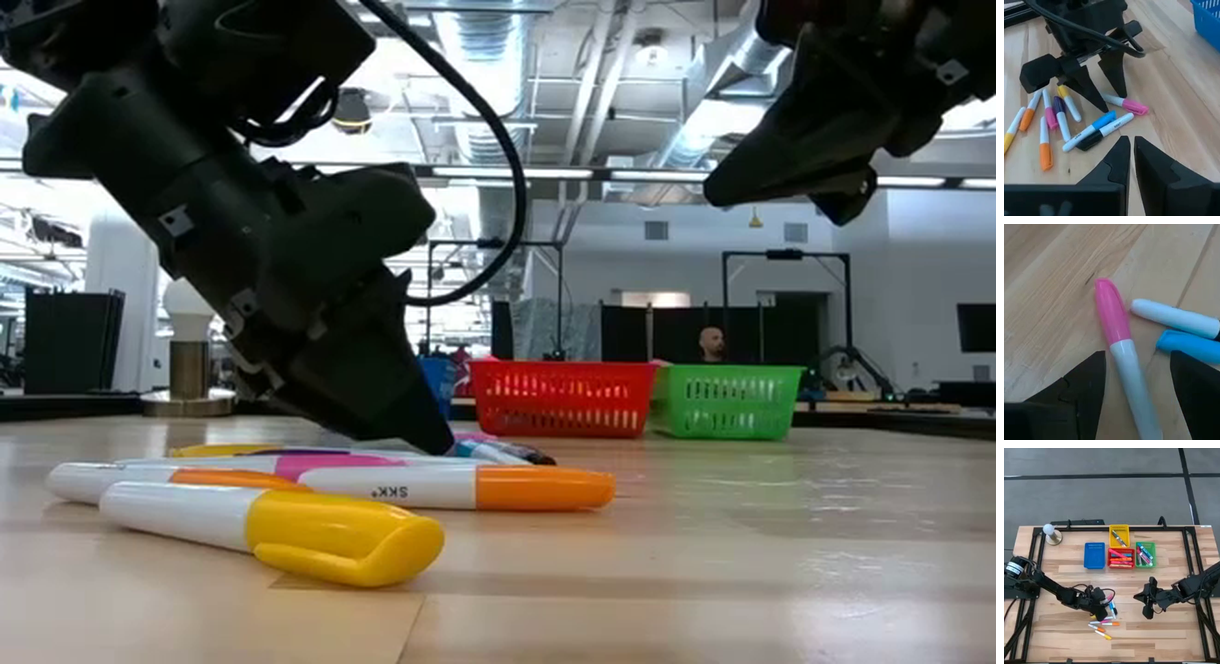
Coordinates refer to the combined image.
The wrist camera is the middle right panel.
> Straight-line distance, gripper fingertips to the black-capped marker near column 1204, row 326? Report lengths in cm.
4 cm
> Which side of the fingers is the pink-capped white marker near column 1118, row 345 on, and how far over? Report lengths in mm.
left 11 mm
